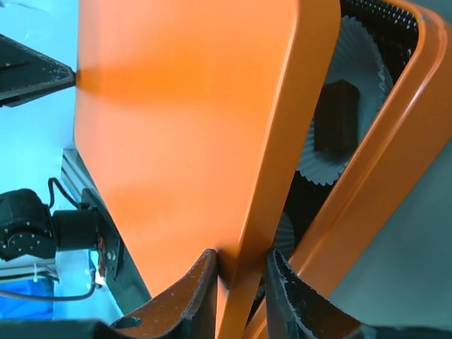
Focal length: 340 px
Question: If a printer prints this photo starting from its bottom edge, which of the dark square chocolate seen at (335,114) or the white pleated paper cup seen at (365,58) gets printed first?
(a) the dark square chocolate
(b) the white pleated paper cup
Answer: a

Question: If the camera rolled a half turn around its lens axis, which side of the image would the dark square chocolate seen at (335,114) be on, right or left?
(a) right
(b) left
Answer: b

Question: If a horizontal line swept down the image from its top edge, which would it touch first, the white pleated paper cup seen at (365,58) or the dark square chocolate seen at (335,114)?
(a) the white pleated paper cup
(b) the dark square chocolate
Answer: a

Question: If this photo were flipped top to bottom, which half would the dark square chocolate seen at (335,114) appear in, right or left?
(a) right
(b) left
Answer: a

